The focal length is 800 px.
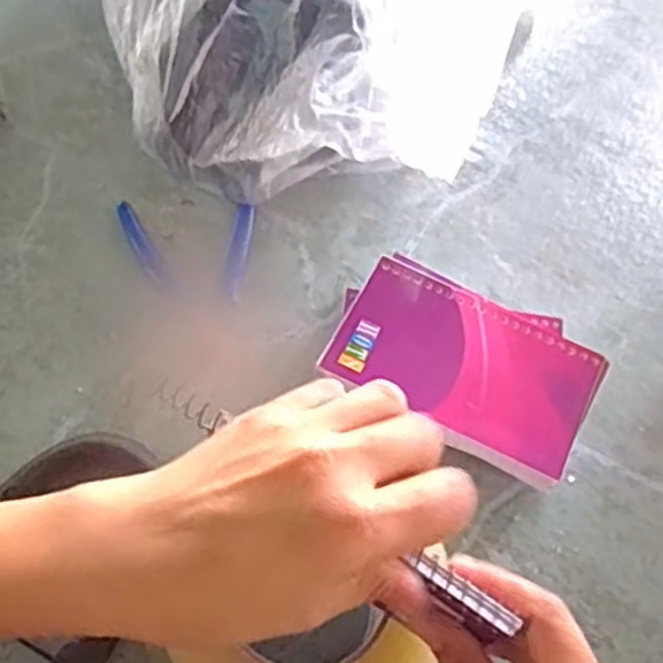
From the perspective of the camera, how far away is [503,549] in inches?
16.57

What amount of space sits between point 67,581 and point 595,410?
326 mm

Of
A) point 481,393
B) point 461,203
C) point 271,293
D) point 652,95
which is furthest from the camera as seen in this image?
point 652,95

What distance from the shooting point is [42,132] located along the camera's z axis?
52.8cm

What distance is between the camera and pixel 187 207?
51.4cm

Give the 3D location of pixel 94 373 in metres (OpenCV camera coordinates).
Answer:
(-0.136, 0.024, 0.449)

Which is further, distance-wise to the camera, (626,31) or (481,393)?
(626,31)

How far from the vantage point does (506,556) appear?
0.419 metres

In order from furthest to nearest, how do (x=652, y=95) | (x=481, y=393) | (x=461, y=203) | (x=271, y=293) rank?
(x=652, y=95) > (x=461, y=203) > (x=271, y=293) > (x=481, y=393)

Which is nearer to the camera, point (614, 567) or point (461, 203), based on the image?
point (614, 567)

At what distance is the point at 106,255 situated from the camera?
0.489m

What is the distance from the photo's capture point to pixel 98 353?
17.91 inches

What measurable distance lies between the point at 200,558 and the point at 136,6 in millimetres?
444

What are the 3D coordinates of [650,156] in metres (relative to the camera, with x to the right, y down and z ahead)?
(0.219, -0.121, 0.573)

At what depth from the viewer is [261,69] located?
50.3cm

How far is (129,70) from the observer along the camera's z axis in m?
0.543

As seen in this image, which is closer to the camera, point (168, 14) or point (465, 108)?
point (465, 108)

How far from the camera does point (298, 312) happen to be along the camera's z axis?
0.480m

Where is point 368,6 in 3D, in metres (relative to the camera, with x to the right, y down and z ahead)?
(0.020, -0.184, 0.458)

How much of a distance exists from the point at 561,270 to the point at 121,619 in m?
0.369

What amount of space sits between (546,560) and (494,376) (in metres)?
0.099

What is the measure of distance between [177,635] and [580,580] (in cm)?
25.2

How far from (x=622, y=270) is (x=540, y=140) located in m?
0.114
